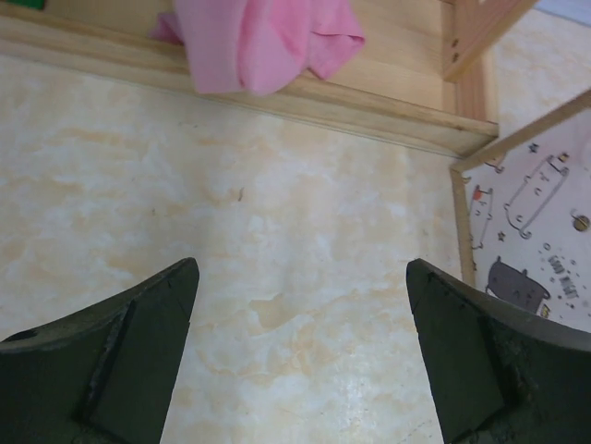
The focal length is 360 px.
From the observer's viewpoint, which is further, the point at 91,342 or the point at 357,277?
the point at 357,277

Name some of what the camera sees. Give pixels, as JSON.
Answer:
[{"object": "pink garment", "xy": [268, 42]}]

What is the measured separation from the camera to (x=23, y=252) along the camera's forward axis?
281 millimetres

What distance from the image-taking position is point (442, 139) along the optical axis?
0.373m

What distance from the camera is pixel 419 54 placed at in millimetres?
431

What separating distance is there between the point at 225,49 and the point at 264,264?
0.179m

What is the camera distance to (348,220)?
1.165 ft

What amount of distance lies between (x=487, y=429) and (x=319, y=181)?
0.289 m

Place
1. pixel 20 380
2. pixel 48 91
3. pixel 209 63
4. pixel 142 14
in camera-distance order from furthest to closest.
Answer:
pixel 142 14, pixel 48 91, pixel 209 63, pixel 20 380

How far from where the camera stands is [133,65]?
1.026 feet

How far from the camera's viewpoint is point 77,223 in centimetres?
29.6

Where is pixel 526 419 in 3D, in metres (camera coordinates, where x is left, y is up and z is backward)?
(-0.046, -0.040, -0.072)

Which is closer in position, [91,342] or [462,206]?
[91,342]

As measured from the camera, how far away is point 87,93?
327mm

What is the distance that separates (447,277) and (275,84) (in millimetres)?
224

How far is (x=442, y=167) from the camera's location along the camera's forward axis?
15.76 inches

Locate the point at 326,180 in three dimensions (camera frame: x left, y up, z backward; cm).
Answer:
(-2.6, 4.2, -36.1)

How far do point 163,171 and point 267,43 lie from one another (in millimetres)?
142
